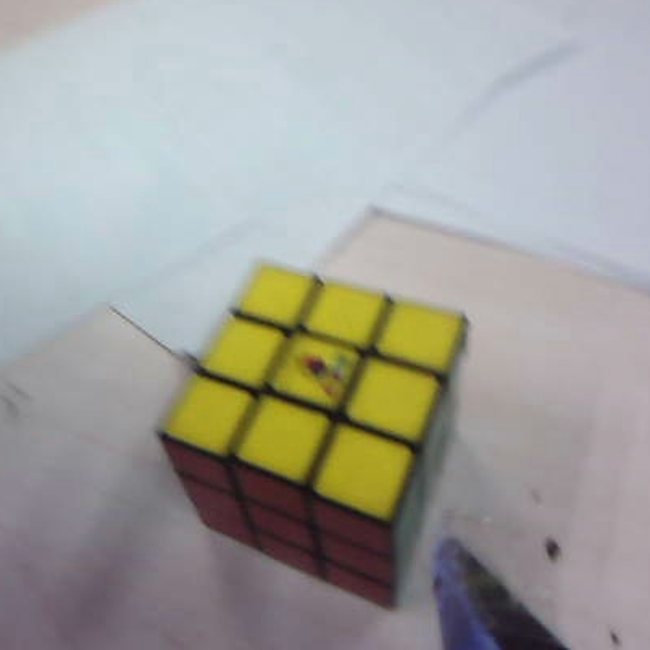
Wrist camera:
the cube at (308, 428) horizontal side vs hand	Right.
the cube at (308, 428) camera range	7 in.
